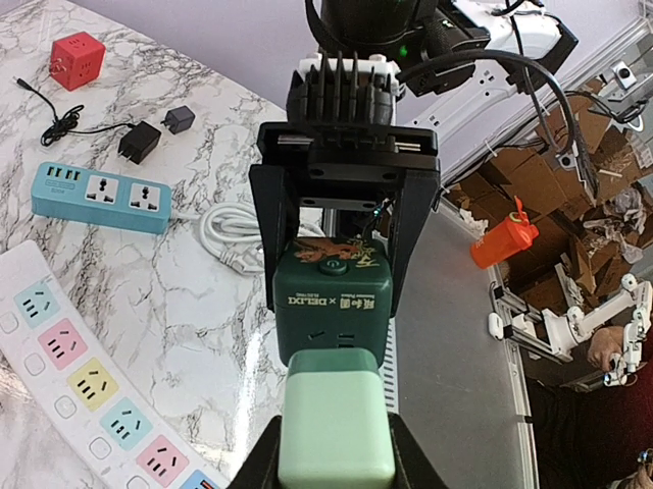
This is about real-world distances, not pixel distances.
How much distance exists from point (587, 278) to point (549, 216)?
71.8 cm

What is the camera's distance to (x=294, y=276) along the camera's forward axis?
15.7 cm

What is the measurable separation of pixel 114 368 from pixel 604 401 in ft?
3.71

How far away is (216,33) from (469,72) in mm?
531

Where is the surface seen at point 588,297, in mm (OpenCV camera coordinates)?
(2286, 418, 2492)

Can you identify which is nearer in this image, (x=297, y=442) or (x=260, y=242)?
(x=297, y=442)

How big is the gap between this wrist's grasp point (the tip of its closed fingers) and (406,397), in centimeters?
40.9

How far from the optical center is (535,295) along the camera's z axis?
8.362ft

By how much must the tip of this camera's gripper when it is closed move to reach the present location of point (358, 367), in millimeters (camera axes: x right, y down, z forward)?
(6, -22, -3)

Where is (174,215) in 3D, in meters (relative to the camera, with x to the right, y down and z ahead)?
(-0.188, -0.043, 0.378)

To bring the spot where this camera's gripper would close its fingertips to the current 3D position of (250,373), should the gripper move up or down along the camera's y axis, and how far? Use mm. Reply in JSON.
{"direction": "down", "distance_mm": 76}

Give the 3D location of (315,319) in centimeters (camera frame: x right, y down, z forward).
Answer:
(-0.8, 3.2, 16.1)

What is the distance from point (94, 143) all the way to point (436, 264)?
63.6 cm

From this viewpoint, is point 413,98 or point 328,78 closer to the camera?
point 328,78

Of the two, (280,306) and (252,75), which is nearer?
(280,306)

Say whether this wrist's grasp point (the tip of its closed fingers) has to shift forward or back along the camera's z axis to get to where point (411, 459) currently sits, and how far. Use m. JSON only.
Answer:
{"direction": "back", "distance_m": 0.026}

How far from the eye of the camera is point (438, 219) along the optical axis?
806mm

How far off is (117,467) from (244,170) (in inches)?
16.26

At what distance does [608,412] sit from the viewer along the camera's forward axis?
26.63 inches

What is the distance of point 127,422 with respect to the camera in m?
0.22

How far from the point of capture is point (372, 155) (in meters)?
0.18

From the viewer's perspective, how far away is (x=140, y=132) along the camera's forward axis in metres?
0.37

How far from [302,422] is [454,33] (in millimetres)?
274

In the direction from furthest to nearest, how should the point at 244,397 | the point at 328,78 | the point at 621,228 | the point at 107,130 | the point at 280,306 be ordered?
the point at 621,228 > the point at 107,130 > the point at 244,397 > the point at 280,306 > the point at 328,78

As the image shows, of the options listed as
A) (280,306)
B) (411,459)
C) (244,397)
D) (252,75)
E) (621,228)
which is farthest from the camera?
(621,228)

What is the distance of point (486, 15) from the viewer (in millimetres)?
249

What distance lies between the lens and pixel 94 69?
0.37m
